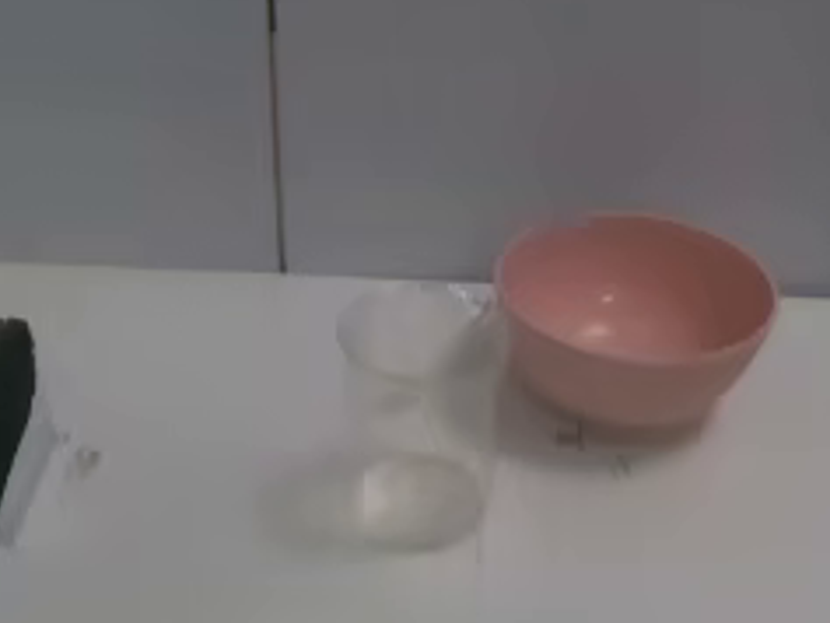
estimated width of the bowl near (635, 309) (inches)	5.4
distance from camera to the bowl near (635, 309) (inches)	25.6
